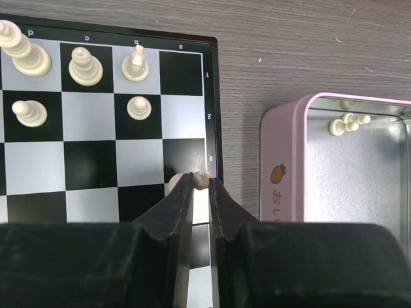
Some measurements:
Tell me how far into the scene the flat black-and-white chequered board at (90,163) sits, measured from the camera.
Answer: 16.6 cm
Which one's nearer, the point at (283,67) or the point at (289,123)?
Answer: the point at (289,123)
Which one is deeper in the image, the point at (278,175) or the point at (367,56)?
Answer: the point at (367,56)
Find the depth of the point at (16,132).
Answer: 15.3 cm
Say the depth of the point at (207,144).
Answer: 19.2 cm
